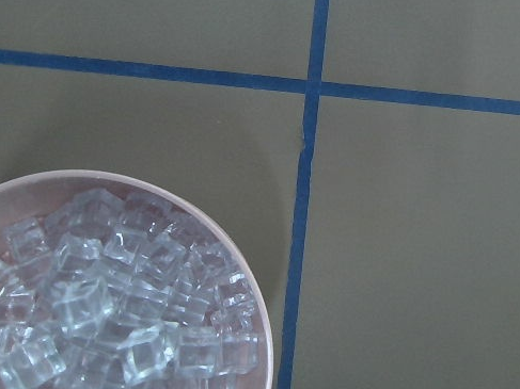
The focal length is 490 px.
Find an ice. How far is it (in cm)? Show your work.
Position in the image: (199, 350)
Endpoints: (198, 327), (198, 376)
Size in the image = 376 - 327 = 49 px
Actual size ≈ 2.9 cm
Depth = focal length * actual size / size in the image = 490 * 2.9 / 49 = 29.0 cm
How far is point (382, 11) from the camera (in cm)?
35.2
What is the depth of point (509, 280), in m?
0.36
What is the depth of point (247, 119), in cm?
35.1
